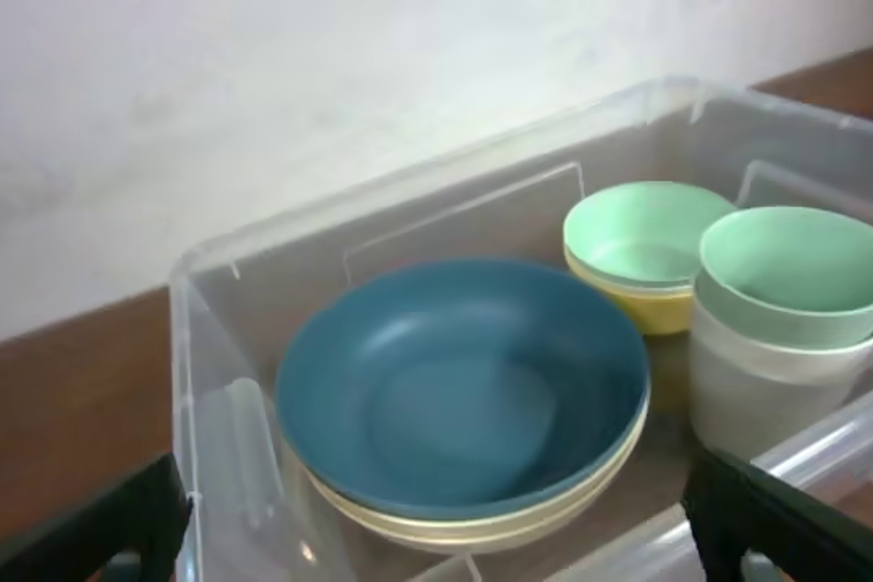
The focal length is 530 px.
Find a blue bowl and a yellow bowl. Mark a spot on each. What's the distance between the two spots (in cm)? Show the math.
Blue bowl: pixel (463, 385), depth: about 34.2 cm
Yellow bowl: pixel (657, 309), depth: about 33.6 cm
Gap in the image plane: about 13.4 cm
Depth gap = 34.2 - 33.6 = 0.6 cm
Straight-line distance = sqrt(gap in the image plane^2 + depth gap^2) = sqrt(13.4^2 + 0.6^2) = 13.4 cm
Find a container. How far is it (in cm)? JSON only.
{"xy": [768, 151], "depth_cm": 35.1}
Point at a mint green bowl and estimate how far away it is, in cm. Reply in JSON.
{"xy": [804, 275], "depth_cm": 25.2}
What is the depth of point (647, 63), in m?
0.621
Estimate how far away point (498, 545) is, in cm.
23.0
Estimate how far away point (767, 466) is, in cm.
15.1
